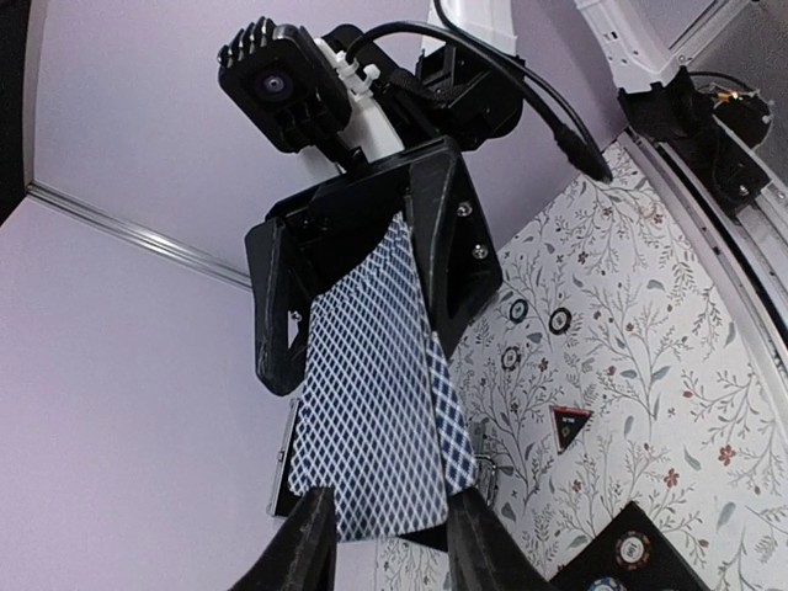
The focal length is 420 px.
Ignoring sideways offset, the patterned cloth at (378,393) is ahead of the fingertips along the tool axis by 0.03m.
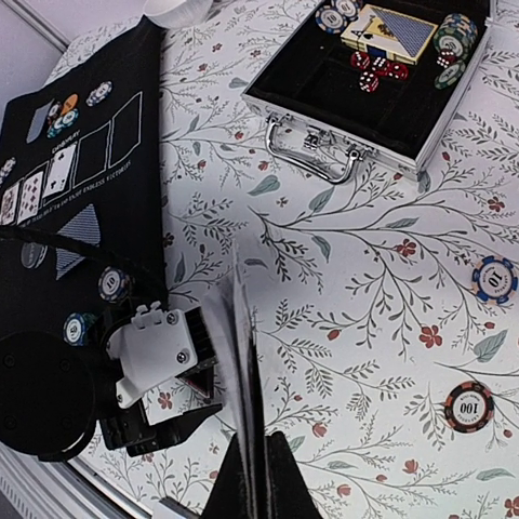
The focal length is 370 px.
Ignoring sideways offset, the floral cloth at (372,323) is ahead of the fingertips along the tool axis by 0.17m.
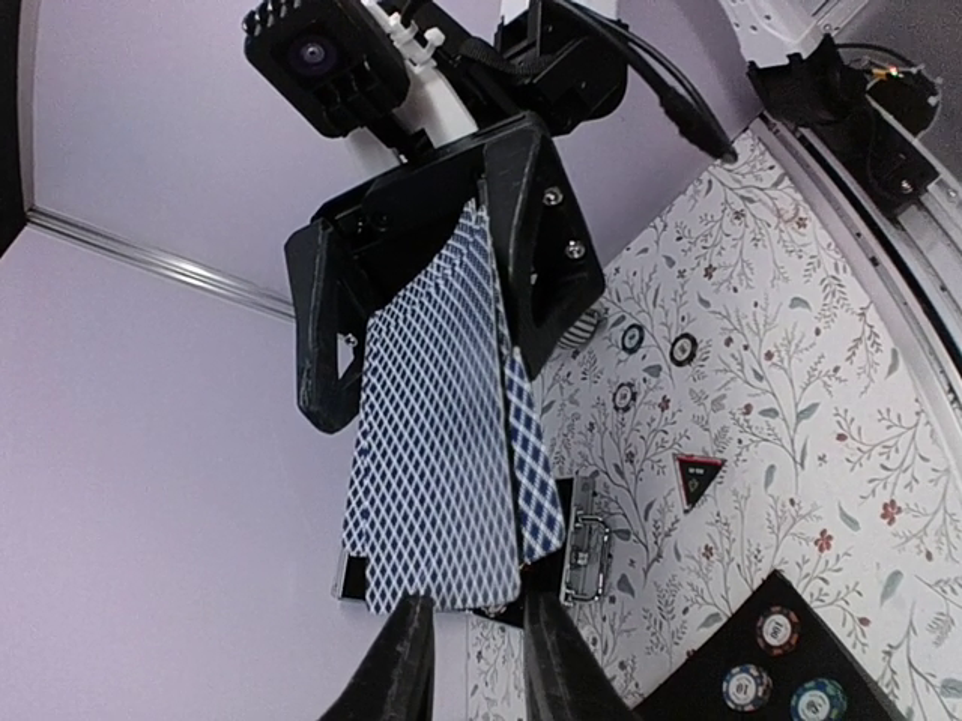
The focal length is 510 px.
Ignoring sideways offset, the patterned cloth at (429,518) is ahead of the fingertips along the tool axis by 0.02m.
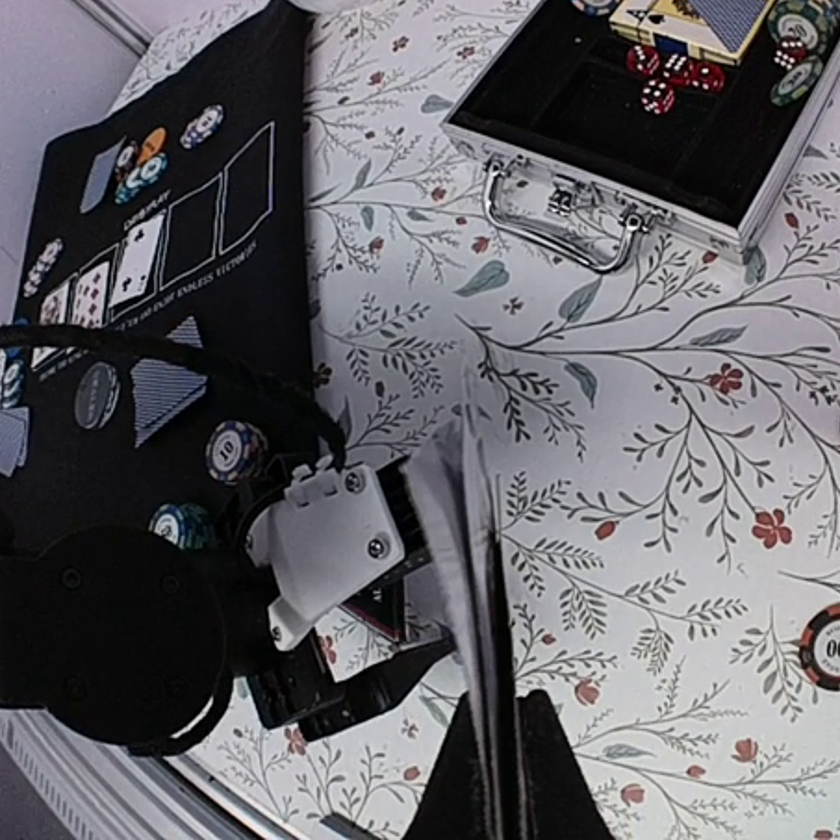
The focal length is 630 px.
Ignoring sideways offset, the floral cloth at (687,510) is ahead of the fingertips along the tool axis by 0.17m.
